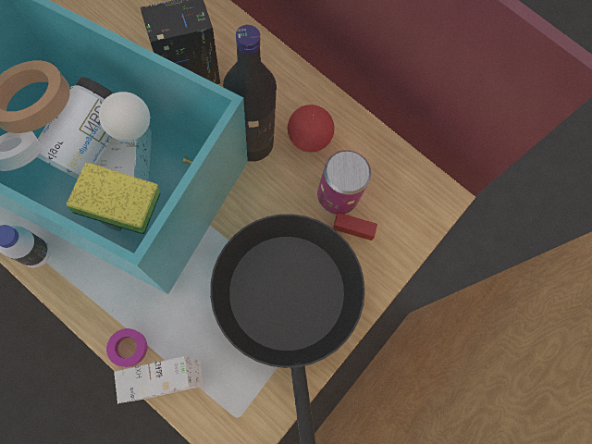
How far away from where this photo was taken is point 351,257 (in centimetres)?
83.6

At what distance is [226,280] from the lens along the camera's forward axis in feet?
2.746

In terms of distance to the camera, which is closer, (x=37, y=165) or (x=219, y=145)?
(x=219, y=145)

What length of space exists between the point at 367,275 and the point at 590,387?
0.425m

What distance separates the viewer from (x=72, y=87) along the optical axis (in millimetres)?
748

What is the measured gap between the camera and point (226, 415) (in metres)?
0.796

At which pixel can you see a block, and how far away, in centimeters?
(354, 227), 86.9 centimeters

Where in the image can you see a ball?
[124,116]

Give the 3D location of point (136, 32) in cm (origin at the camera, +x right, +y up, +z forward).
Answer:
(-29.4, 34.9, 97.6)

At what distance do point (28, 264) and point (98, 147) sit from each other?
220mm

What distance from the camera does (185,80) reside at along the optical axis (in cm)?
71.5

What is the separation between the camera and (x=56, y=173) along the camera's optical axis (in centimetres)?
88.4

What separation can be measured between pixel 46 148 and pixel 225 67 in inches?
14.57

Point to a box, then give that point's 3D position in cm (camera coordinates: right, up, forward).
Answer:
(157, 378), at (-16.8, -19.0, 64.1)

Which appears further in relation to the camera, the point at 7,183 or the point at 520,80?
the point at 7,183

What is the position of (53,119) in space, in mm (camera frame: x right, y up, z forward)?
(-330, 139, 724)

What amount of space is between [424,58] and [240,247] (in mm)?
437

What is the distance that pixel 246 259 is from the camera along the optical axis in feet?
2.824

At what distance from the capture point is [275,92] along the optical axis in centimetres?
74.9
